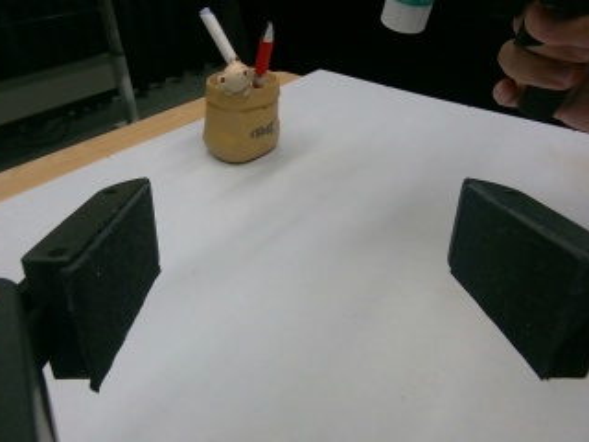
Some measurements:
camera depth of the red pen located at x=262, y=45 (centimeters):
34.7
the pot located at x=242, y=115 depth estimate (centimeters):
39.1
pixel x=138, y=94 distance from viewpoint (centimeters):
226.0
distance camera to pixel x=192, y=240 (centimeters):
32.6
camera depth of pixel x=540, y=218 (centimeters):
8.6
